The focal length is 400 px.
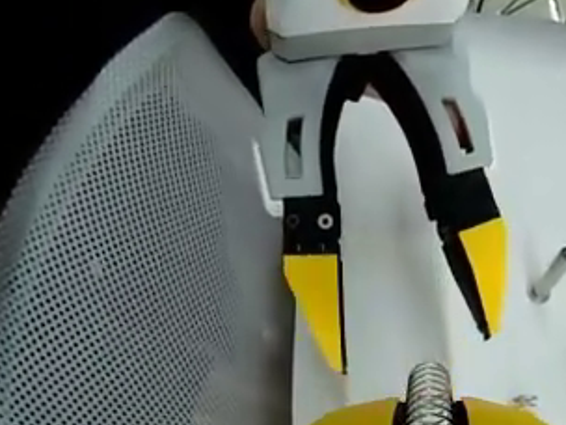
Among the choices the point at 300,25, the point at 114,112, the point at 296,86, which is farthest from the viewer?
the point at 114,112

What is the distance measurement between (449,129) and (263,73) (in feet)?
0.27

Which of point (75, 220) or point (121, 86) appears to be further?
point (121, 86)

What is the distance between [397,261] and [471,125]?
0.15m

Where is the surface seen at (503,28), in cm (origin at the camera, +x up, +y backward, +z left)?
(25.4, -42.6, -27.3)

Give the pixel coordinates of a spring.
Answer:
[431, 396]

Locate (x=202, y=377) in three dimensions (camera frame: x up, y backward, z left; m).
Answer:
(-0.099, -0.230, 0.056)

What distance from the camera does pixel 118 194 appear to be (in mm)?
209

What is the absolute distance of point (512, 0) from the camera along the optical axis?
1862 mm

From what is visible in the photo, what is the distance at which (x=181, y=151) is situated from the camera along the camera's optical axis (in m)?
0.25

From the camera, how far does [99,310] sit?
18.8 cm

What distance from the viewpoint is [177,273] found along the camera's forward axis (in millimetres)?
235

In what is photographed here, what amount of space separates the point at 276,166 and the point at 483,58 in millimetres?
365

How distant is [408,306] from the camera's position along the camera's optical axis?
24.9 cm

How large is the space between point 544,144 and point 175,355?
0.35 m

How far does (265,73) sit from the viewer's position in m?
0.16

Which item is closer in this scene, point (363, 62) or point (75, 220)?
point (363, 62)

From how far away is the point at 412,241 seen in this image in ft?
0.91
